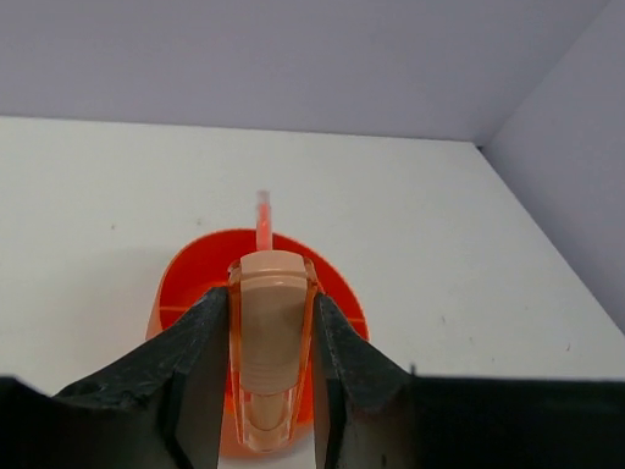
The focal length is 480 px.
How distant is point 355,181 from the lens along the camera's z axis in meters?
0.62

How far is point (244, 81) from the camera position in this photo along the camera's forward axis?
1.767 ft

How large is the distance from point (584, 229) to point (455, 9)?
0.37 m

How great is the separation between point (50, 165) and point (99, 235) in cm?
9.2

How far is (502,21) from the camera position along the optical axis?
2.050 ft

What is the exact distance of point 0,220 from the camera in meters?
0.38

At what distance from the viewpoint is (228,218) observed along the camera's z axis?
488mm

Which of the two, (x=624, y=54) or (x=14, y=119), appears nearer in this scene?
(x=14, y=119)

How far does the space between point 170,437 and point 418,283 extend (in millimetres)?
494

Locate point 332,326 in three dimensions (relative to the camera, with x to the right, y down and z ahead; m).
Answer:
(0.005, 0.022, 0.112)

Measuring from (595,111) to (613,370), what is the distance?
1.178ft

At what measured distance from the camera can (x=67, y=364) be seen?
1.086 feet

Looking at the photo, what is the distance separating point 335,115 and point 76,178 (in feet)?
1.10

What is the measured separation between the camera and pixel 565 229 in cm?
74.2

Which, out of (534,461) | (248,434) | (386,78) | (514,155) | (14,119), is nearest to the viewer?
(534,461)

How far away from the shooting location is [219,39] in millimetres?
485

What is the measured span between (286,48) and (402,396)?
0.53m

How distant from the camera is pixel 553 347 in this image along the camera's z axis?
0.56m

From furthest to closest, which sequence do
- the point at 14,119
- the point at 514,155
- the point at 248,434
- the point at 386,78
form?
the point at 514,155 > the point at 386,78 > the point at 14,119 > the point at 248,434

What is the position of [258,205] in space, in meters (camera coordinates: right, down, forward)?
(-0.058, -0.030, 0.513)

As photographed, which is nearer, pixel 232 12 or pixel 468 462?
pixel 468 462

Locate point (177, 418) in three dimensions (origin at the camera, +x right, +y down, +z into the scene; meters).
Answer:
(-0.020, 0.028, 0.070)

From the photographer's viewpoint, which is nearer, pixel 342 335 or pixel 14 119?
pixel 342 335
